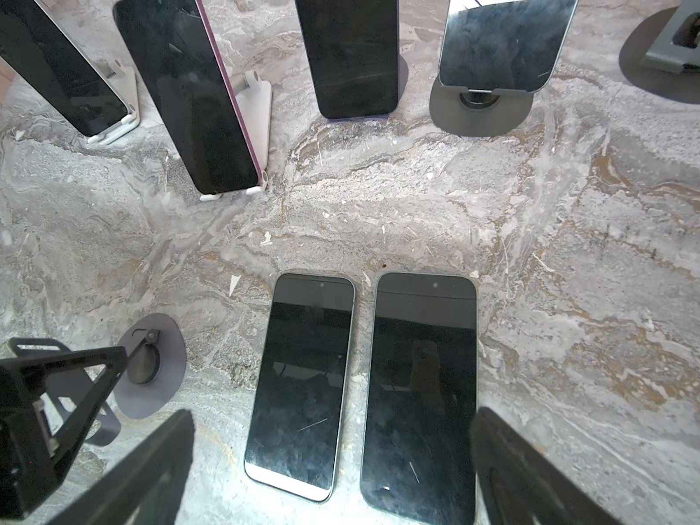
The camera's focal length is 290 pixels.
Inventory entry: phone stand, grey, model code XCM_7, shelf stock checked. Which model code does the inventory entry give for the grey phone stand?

XCM_7

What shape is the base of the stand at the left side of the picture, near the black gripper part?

It is a flat, rounded disc.

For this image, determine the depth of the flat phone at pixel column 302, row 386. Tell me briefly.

Somewhere near 8.8 inches.

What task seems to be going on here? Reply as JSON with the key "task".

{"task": "placing phones on stands"}

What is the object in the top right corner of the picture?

An empty grey stand

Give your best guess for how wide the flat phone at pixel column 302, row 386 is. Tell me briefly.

The flat phone at pixel column 302, row 386: about 2.7 inches.

